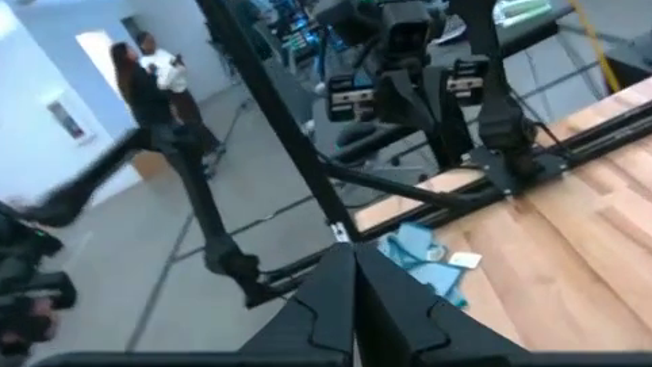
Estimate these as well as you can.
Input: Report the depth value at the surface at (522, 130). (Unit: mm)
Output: 790 millimeters from the camera.
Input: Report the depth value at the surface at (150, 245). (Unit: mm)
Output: 3875 millimeters from the camera.
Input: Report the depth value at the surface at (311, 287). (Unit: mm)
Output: 80 millimeters from the camera.
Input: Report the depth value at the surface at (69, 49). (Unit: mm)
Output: 4797 millimeters from the camera.
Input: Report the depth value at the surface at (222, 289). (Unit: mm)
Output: 2768 millimeters from the camera.
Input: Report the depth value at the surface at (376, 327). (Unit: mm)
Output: 83 millimeters from the camera.
